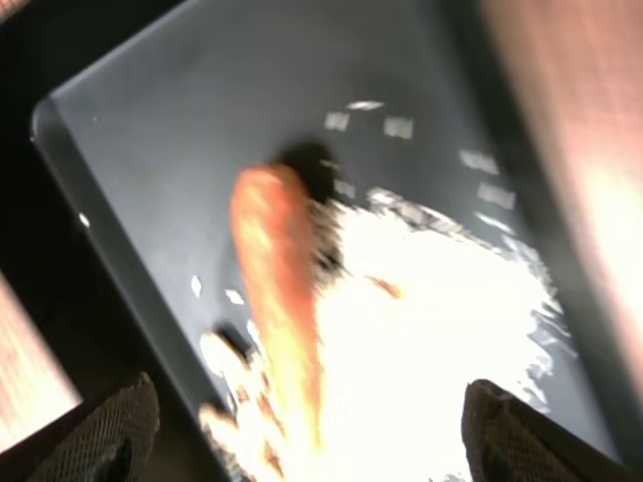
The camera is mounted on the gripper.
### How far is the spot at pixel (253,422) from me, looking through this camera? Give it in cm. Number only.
19.7

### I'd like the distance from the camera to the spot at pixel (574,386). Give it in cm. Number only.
16.9

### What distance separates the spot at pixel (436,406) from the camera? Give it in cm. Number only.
18.0

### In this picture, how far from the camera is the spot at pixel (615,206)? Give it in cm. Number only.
15.2

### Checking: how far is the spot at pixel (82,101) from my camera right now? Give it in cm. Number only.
17.7

